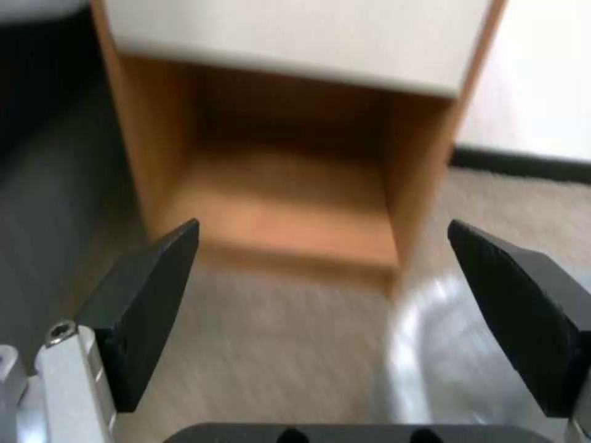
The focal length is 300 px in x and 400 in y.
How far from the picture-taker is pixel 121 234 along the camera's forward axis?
0.526 meters

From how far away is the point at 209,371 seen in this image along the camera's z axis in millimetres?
413

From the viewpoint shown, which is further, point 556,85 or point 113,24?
point 556,85

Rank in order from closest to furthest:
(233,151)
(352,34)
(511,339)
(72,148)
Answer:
(511,339), (352,34), (72,148), (233,151)

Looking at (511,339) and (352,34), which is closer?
(511,339)

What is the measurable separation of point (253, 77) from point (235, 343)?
1.351ft

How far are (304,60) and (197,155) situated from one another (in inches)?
12.80

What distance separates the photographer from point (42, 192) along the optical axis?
1.310 feet

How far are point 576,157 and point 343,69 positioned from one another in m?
0.734

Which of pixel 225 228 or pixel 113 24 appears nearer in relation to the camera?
pixel 113 24

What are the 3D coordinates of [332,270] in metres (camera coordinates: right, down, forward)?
(0.058, 0.059, 0.485)

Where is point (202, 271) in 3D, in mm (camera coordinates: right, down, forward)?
(-155, 62, 500)

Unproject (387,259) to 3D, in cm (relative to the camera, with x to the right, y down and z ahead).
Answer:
(14.0, 4.5, 46.4)

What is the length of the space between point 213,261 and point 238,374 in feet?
0.480

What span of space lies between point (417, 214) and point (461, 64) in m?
0.155

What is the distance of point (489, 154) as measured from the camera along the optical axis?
0.715 m

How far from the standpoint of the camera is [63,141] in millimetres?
427

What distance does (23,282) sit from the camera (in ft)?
1.250

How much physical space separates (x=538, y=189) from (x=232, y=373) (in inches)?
30.54

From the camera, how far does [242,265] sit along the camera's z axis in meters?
0.496

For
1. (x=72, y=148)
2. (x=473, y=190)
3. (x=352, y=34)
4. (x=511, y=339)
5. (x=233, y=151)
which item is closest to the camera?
(x=511, y=339)

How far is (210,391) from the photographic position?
0.399m

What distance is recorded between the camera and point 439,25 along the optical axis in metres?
0.283
